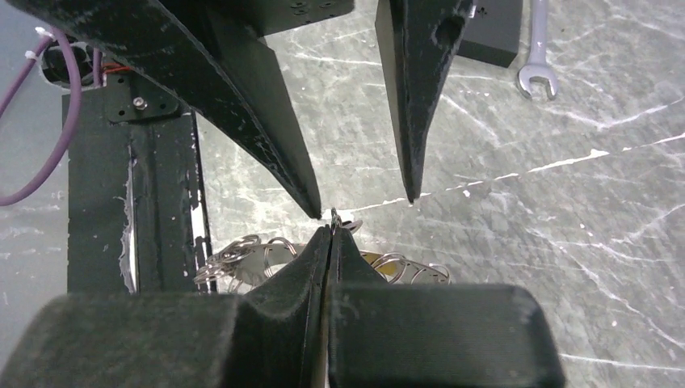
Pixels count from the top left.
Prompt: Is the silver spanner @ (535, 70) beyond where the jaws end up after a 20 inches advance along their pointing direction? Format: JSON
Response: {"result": false}

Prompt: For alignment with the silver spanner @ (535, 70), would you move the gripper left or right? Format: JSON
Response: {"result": "right"}

